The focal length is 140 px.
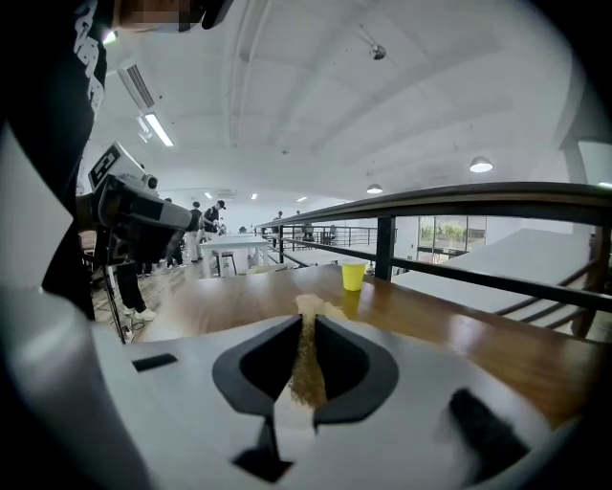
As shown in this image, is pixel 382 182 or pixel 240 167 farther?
pixel 382 182

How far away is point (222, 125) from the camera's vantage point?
2.46 m

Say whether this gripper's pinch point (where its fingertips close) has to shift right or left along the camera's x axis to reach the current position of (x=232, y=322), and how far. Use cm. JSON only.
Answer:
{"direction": "left", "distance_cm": 12.7}

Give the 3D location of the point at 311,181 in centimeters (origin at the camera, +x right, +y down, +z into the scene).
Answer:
(10.5, -198.2, 426.0)

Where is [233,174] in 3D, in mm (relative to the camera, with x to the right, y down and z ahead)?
(-2064, -1965, 3529)

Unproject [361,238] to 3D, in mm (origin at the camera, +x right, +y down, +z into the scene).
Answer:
(2280, -267, 5861)

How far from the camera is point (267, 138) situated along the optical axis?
3.25 meters

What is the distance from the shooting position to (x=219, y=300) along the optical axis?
299 mm

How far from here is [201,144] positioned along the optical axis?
285.2 centimetres

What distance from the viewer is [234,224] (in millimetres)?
4720

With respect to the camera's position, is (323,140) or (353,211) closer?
(353,211)

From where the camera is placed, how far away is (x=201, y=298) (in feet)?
0.97

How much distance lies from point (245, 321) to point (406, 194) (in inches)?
21.28

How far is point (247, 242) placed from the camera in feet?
5.42

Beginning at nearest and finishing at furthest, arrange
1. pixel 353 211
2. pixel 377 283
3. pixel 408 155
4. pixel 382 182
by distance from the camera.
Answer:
pixel 377 283, pixel 353 211, pixel 408 155, pixel 382 182

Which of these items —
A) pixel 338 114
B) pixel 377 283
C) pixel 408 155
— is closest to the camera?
pixel 377 283

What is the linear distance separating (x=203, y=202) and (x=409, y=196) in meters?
5.66

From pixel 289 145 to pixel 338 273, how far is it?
4.36 m

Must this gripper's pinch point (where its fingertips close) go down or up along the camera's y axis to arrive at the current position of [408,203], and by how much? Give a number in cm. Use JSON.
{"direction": "up", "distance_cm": 18.2}

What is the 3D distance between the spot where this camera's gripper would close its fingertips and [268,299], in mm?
248

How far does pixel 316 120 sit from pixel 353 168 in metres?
2.26

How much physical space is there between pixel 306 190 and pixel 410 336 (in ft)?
14.87

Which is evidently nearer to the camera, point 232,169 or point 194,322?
point 194,322

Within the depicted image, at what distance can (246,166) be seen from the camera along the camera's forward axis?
11.671ft

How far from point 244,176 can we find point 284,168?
3.850 feet

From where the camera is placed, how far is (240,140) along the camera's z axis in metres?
3.15

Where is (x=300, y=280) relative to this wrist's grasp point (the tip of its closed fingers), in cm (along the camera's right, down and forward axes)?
(-1.6, 6.2, 34.7)
